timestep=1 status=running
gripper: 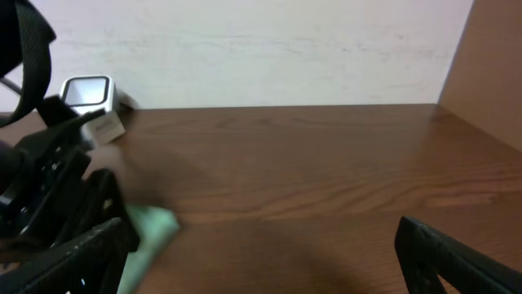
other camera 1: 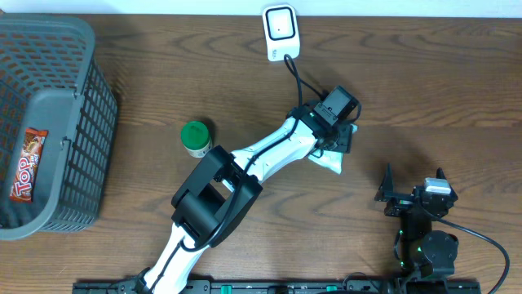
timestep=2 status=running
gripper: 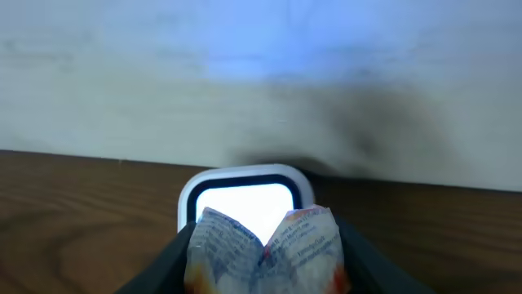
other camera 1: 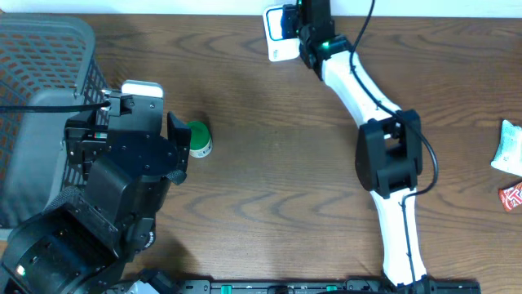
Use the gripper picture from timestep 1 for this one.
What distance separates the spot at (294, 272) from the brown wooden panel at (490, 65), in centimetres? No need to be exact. 57
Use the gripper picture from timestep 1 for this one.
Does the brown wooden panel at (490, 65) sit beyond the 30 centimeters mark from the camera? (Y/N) Y
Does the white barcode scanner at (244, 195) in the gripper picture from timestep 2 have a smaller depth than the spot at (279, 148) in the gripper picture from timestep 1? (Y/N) Y
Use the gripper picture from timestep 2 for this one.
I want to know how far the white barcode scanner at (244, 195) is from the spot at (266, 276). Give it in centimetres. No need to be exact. 11
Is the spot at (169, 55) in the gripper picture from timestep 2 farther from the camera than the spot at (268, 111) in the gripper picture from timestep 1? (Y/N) N
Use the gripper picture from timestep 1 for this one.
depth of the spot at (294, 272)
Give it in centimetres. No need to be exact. 26
